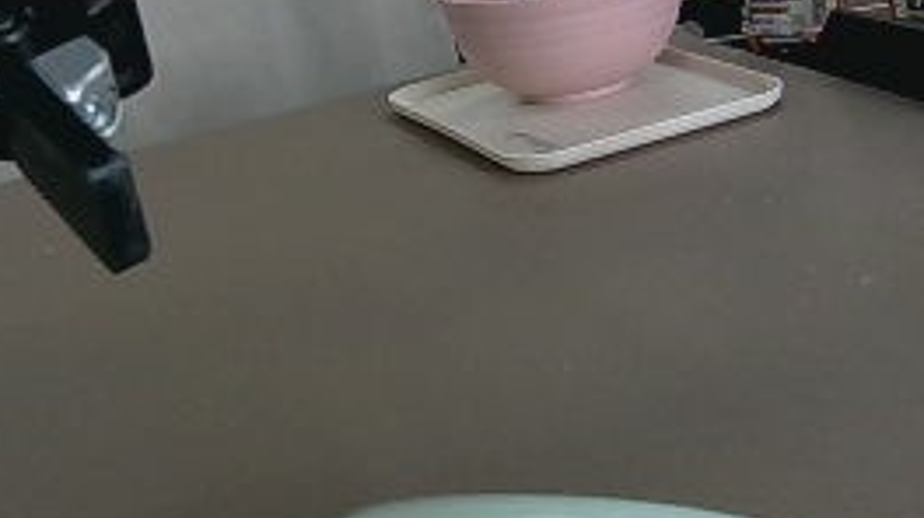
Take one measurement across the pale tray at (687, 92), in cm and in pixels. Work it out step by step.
Actual size ≈ 25.6 cm
Edges: (431, 128), (779, 93)
Size in the image = √((779 - 431)² + (128 - 93)²) = 350 px
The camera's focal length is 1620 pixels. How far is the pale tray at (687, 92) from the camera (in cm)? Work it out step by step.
Depth = focal length × actual size / size in the image = 1620 × 25.6 / 350 = 118.5 cm
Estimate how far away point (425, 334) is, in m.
0.866
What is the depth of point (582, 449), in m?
0.703
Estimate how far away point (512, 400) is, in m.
0.763
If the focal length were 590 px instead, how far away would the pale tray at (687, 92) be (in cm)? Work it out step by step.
Depth = focal length × actual size / size in the image = 590 × 25.6 / 350 = 43.2 cm
